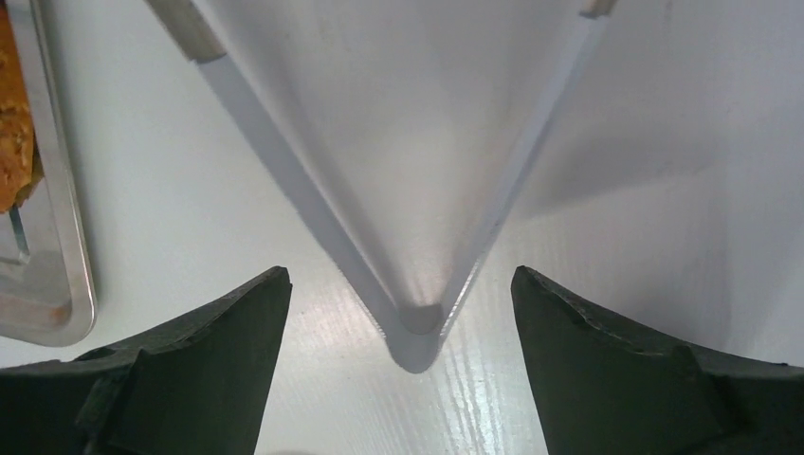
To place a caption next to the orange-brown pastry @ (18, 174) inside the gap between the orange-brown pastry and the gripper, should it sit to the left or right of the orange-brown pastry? right
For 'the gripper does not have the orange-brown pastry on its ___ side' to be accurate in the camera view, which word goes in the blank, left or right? right
